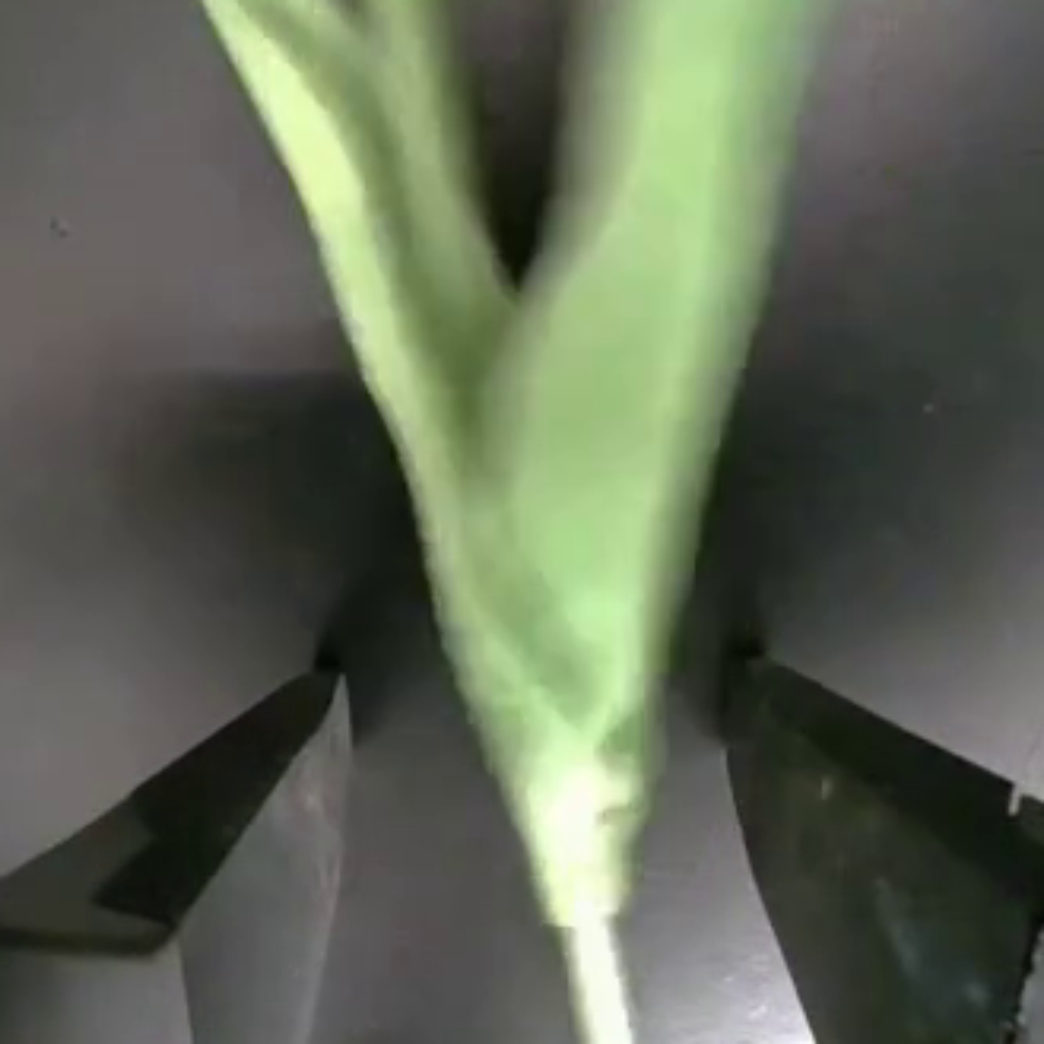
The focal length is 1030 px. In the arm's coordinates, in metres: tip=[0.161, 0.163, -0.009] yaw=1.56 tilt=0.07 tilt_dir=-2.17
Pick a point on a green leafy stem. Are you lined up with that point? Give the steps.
Green leafy stem: pixel (537, 499)
Where the gripper would land: (565, 709)
Offset right in the image ≈ -0.004 m
Offset up in the image ≈ 0.025 m
Image right, in the arm's axes = (cos(yaw), sin(yaw)) = (cos(1.56), sin(1.56)) = (0.011, 1.000)
Image up, in the arm's axes = (-sin(yaw), cos(yaw)) = (-1.000, 0.011)
Move = offset right · image right + offset up · image up = -0.004 · (0.011, 1.000) + 0.025 · (-1.000, 0.011) = (-0.025, -0.004) m
Goal = tip + move = (0.161, 0.163) + (-0.025, -0.004) = (0.136, 0.159) m
Distance to move = √((-0.025)² + (-0.004)²) = 0.025 m
Lined up (within 0.02 m)? 0.025 ≥ 0.02, so no
